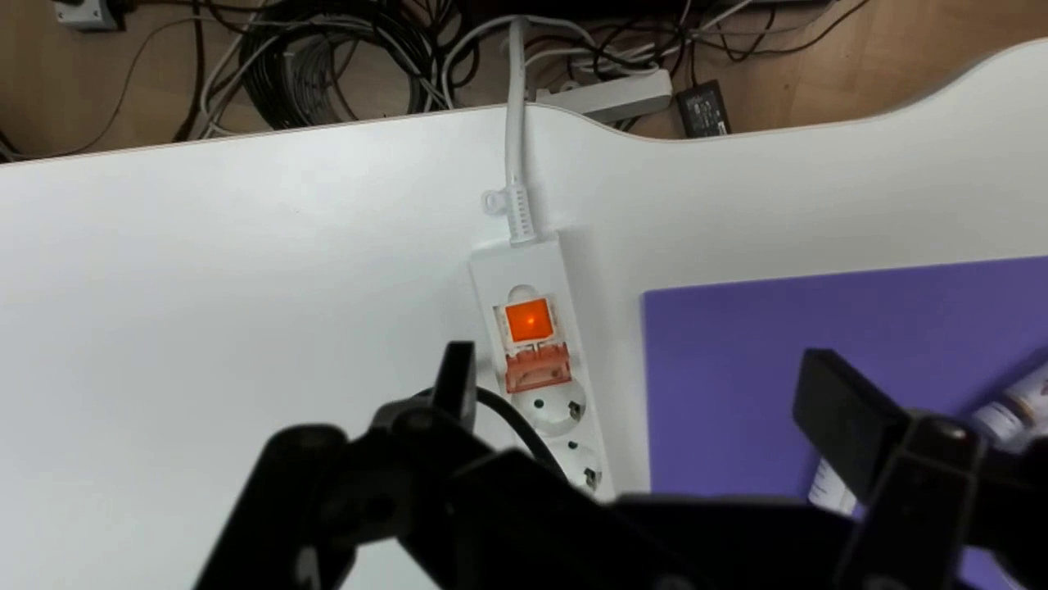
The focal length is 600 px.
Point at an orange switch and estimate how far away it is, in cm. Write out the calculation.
Location: (529, 320)
Edge pixels: (508, 325), (550, 316)
Size in pixels = √((550 − 508)² + (325 − 316)²) = 43 px
Physical size ≈ 2.3 cm
Distance from the camera = focal length × physical size / size in pixels = 600 × 2.3 / 43 = 32.1 cm
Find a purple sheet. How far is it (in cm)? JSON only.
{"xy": [937, 329], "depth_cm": 34.7}
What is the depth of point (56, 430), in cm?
36.8
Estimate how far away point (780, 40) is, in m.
1.018
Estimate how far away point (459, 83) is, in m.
1.074
